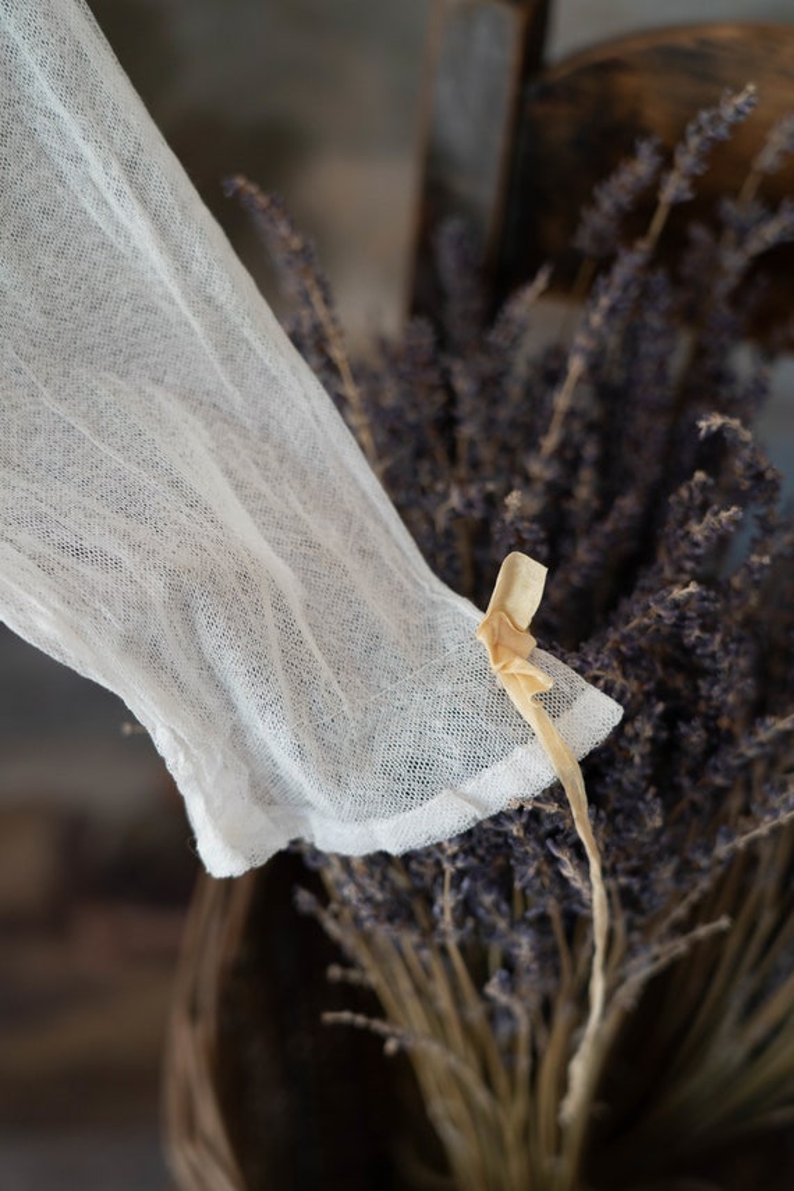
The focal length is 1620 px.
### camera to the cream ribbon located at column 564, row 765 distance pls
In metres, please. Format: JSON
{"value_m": 0.427}

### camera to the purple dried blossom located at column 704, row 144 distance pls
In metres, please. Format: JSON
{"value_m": 0.527}

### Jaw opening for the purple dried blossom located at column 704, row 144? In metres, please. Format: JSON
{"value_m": 0.010}

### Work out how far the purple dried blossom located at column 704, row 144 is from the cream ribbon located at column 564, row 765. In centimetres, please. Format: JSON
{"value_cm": 22.3}

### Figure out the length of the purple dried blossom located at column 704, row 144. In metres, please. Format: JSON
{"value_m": 0.048}

